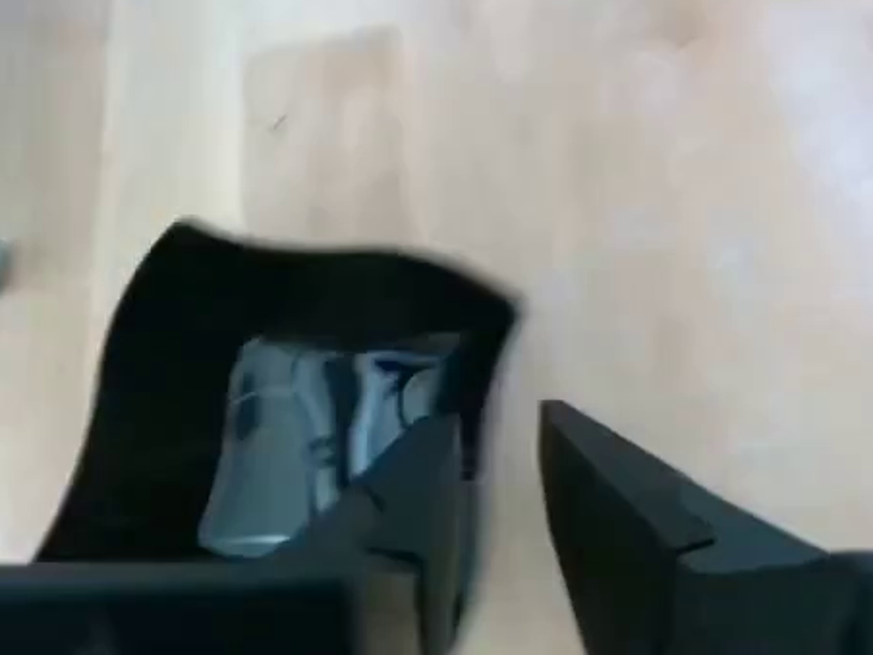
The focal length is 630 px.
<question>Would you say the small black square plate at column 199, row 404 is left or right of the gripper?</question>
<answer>left</answer>
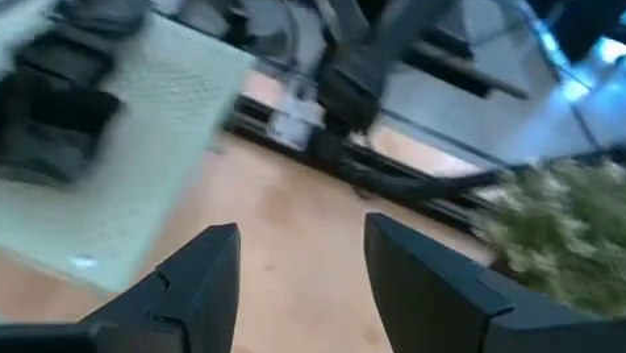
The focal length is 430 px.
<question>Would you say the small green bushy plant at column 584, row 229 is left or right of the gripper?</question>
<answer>right</answer>
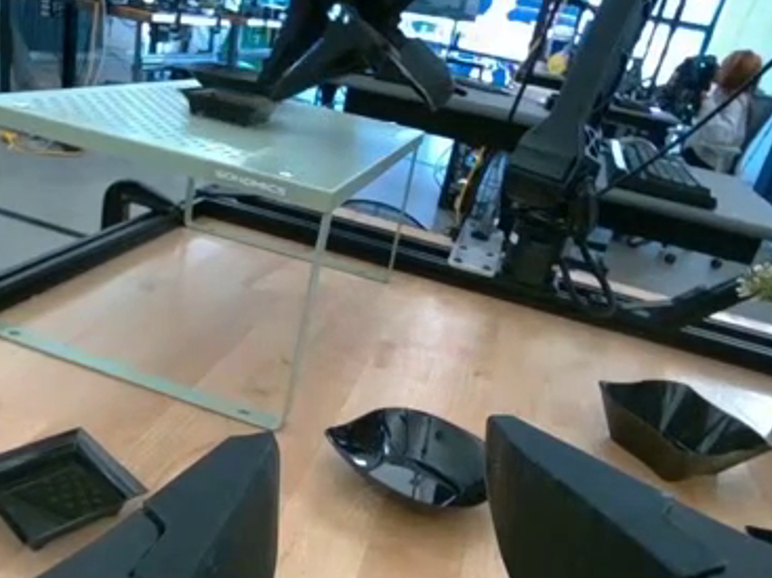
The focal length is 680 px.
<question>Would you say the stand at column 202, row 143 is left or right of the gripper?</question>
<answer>left</answer>
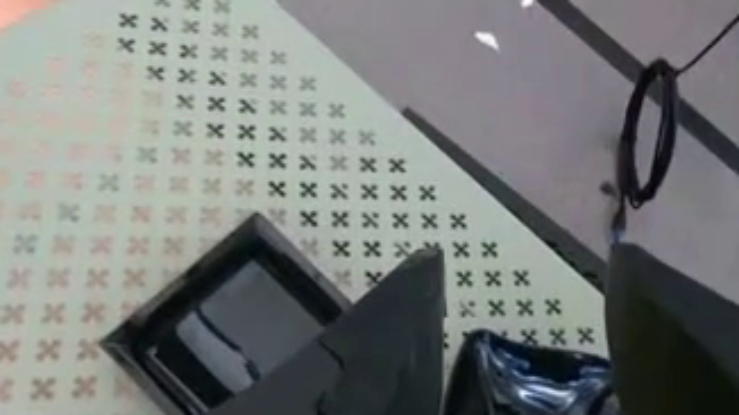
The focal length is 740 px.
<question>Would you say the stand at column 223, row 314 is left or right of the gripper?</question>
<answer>left</answer>
